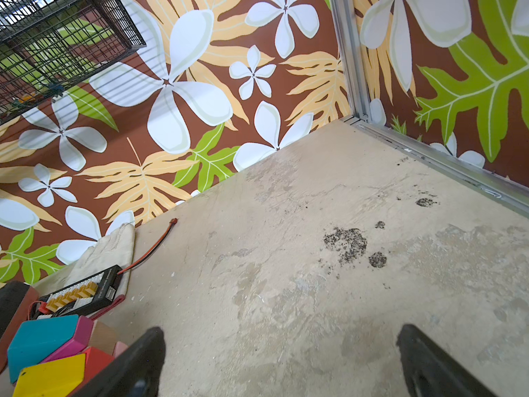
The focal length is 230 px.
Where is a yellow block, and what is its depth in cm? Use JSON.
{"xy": [48, 381], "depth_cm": 19.0}
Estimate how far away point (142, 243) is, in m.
0.49
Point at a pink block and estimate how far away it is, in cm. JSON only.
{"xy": [73, 347], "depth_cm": 21.8}
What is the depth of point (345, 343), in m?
0.21
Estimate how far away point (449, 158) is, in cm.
37.9
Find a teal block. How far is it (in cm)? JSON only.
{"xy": [43, 335], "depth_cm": 21.3}
